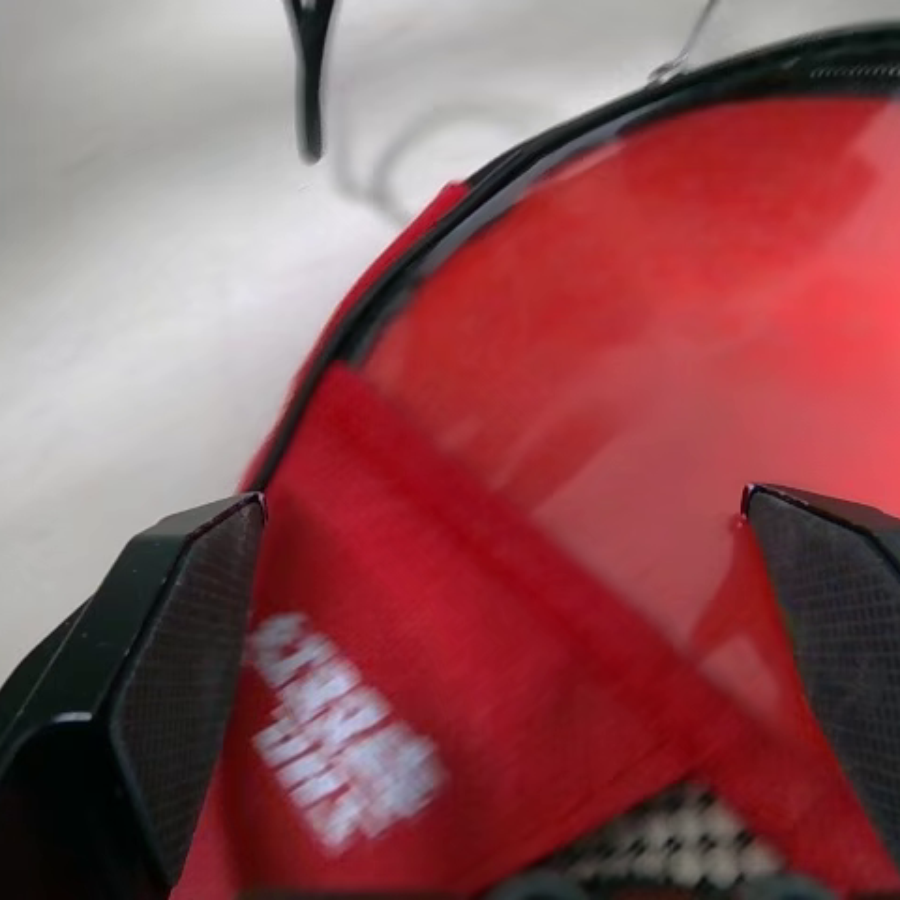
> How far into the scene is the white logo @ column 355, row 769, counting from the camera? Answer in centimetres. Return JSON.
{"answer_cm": 9.6}
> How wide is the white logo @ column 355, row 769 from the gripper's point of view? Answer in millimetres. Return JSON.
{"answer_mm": 17}
